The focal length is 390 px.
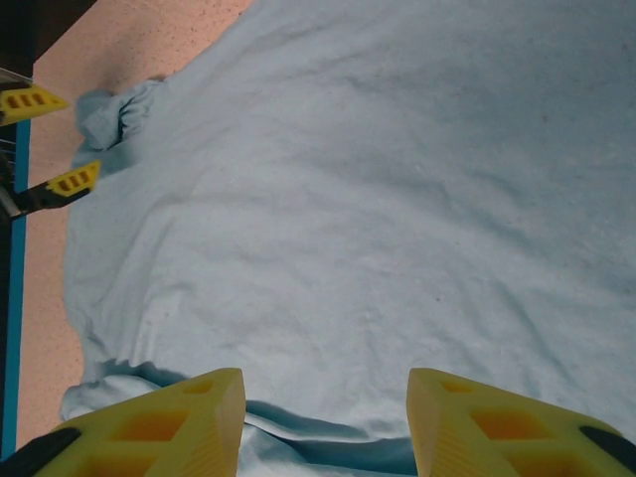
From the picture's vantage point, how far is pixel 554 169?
202mm

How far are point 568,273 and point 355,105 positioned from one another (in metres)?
0.172

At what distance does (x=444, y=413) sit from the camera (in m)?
0.067

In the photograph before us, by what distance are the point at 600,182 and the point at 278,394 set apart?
245 millimetres

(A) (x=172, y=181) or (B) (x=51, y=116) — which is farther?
(B) (x=51, y=116)

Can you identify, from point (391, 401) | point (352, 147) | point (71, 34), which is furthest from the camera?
point (71, 34)

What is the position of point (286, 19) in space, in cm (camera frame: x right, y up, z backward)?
(-2.7, 18.7, -32.3)

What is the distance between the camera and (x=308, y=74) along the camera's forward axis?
304 mm

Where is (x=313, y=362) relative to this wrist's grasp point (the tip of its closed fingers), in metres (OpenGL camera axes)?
(-0.006, -0.051, -0.185)

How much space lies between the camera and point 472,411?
69 mm

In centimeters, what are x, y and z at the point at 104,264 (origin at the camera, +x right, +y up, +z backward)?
(-25.6, -2.7, -46.2)

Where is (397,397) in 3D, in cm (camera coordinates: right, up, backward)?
(4.8, -9.6, -23.9)

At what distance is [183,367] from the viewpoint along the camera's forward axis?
0.360 metres

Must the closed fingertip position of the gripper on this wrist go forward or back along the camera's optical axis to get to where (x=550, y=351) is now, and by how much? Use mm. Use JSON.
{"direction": "forward", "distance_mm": 103}

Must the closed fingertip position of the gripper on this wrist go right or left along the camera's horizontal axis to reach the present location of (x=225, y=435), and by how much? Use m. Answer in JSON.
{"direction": "left", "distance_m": 0.020}

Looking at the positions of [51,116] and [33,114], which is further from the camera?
[51,116]

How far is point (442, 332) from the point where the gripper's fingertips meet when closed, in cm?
15.3

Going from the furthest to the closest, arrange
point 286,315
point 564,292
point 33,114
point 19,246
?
point 19,246 → point 33,114 → point 286,315 → point 564,292

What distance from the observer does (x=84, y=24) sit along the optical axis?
0.551 m

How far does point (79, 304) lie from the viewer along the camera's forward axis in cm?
48.9

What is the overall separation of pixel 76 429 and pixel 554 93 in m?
0.244

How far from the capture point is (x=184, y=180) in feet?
1.262

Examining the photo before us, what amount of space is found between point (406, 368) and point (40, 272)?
1.879 feet

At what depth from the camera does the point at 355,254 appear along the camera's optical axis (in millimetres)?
266

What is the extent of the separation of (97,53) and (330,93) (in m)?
0.412

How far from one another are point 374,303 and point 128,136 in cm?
36.7
